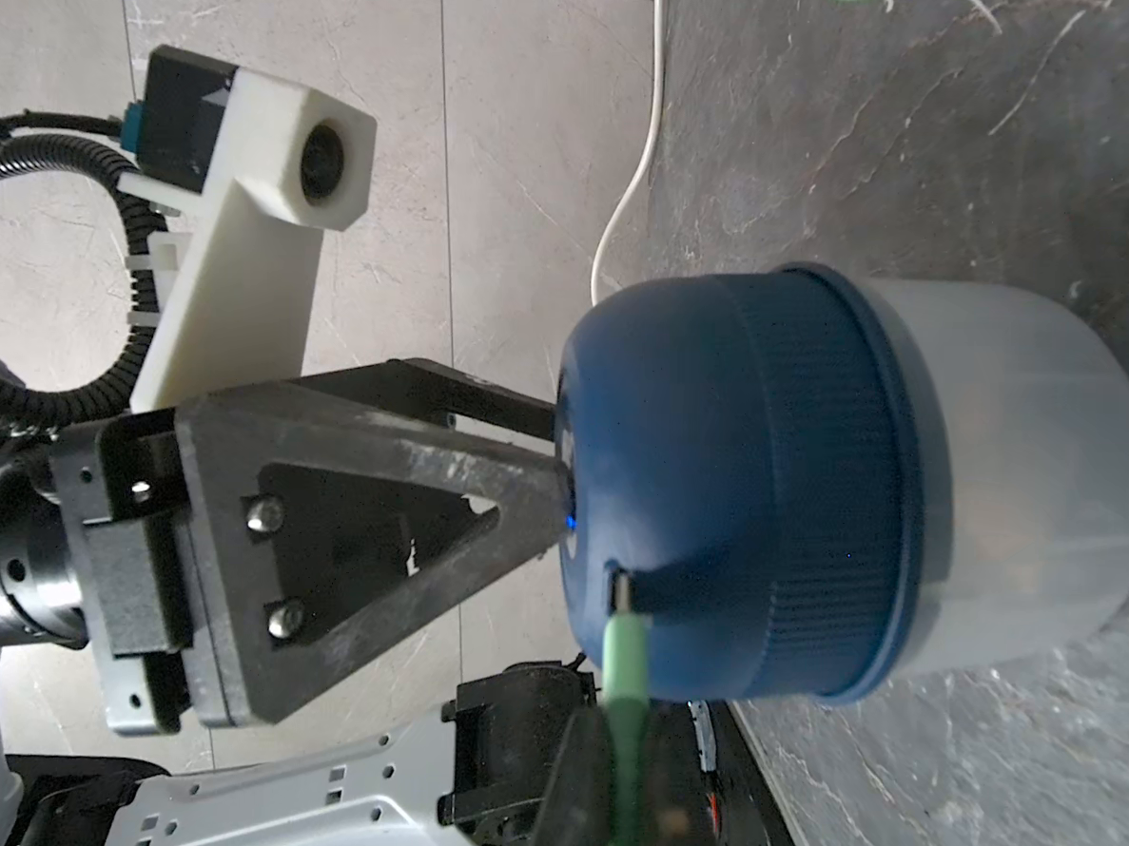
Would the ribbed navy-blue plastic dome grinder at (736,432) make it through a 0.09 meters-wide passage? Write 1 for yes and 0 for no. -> 1
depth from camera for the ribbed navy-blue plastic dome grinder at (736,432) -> about 0.108 meters
